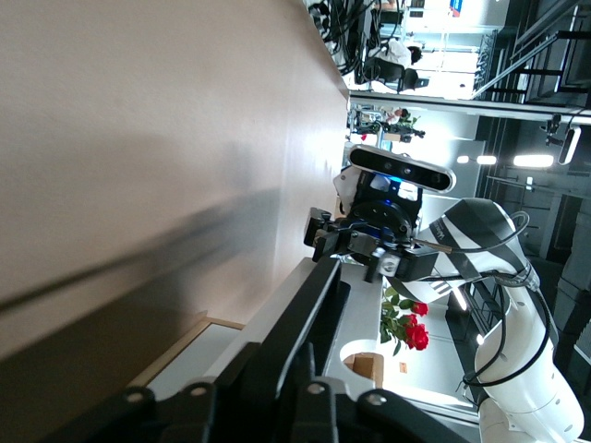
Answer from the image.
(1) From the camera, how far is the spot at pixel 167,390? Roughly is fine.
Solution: about 30cm
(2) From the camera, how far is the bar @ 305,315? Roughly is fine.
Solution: about 17cm
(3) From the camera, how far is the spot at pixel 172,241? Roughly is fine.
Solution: about 33cm
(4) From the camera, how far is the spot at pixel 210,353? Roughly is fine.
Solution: about 36cm
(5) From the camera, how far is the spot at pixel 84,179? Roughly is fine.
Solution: about 22cm
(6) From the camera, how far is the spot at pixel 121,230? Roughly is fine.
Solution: about 26cm
